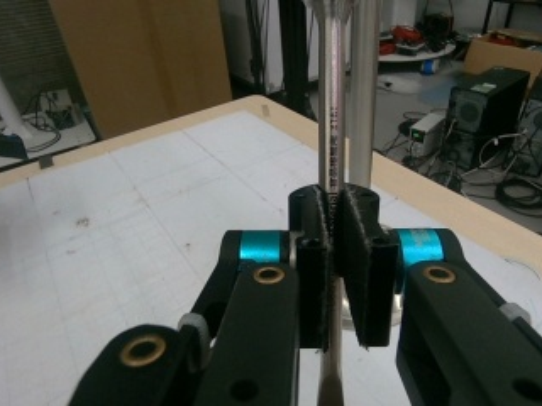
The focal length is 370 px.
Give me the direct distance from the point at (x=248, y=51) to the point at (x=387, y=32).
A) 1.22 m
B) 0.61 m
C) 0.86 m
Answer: A
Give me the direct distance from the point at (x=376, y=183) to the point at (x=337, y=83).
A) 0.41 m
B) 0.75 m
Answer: A
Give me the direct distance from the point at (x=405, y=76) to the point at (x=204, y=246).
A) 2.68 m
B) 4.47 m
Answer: A
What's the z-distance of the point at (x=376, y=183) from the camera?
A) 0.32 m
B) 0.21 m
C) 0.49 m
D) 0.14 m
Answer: C
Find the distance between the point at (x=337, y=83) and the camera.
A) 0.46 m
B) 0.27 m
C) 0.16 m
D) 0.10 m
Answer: D
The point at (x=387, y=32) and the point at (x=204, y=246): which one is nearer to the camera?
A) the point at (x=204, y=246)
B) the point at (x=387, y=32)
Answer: A
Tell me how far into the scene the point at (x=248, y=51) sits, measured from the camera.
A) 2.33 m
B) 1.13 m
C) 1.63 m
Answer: A
